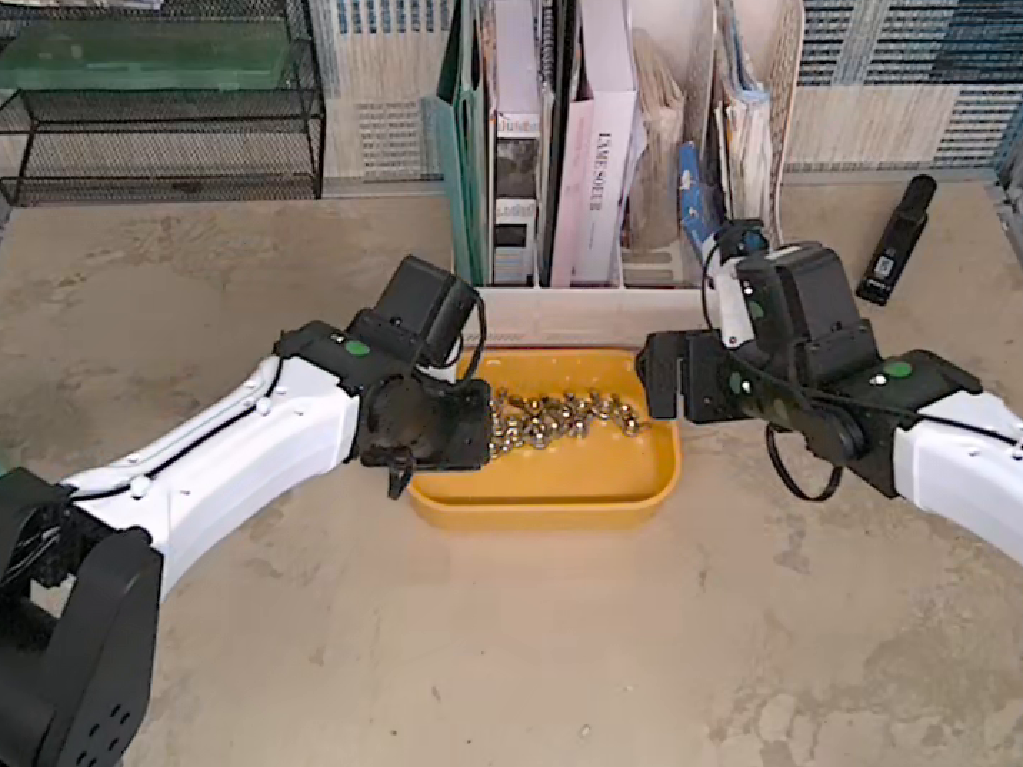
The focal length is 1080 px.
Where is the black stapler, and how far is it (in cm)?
(905, 226), 113.3 cm
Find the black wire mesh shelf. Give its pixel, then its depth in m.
(140, 73), 0.955 m
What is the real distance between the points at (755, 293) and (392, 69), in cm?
57.3
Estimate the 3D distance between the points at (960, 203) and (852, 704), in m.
0.614
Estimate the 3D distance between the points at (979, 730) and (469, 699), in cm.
40.2
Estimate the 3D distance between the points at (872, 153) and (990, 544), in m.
0.767
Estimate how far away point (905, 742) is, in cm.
85.2
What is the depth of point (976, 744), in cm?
85.2
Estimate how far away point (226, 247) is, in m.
1.183
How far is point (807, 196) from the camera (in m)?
1.224
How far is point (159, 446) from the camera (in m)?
0.553
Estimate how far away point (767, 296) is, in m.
0.692
